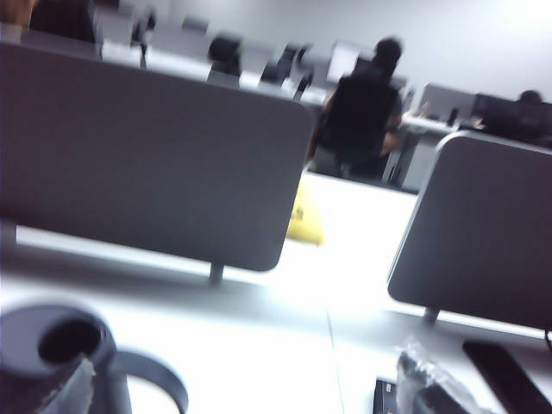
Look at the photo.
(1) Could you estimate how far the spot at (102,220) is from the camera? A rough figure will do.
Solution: 25 inches
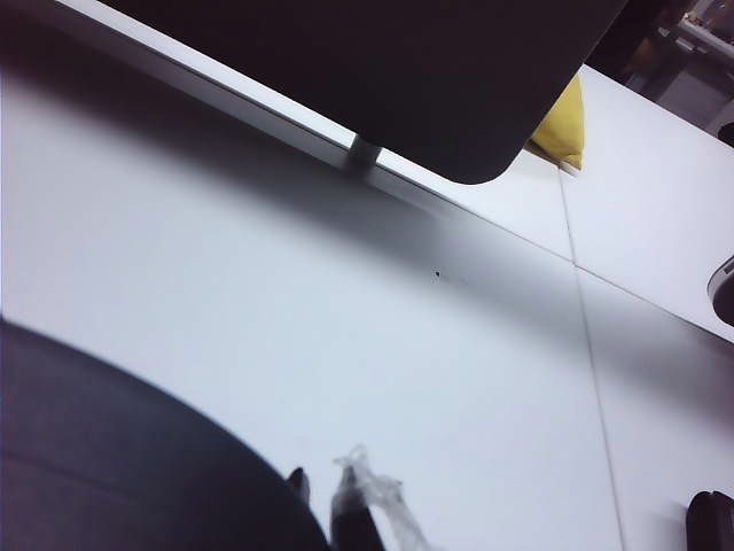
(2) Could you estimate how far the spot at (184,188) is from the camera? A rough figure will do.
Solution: 13 inches
